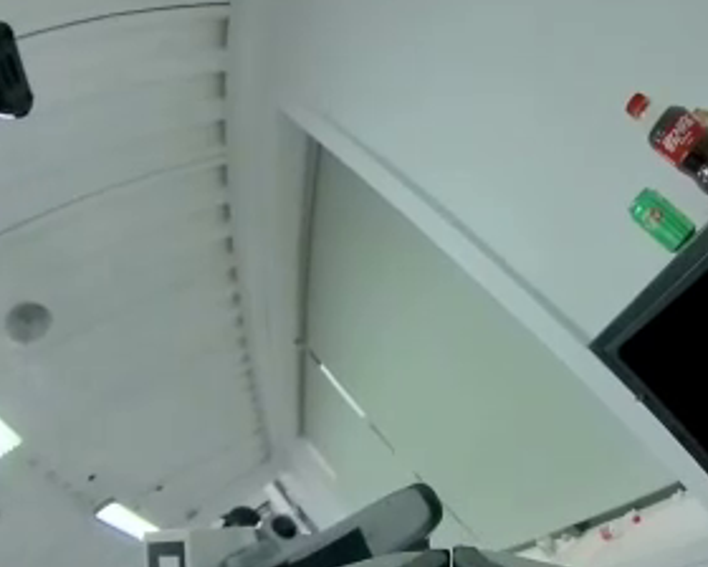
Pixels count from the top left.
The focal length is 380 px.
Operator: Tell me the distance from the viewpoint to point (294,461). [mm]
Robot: 4158 mm.
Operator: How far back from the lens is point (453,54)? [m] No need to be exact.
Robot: 0.93 m or so.
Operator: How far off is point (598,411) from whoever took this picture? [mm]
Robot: Around 1034 mm.
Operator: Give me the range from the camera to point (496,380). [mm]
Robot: Point (496,380) sits about 1400 mm away.
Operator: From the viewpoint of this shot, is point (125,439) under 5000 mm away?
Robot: yes
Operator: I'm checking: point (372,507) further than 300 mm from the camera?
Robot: no
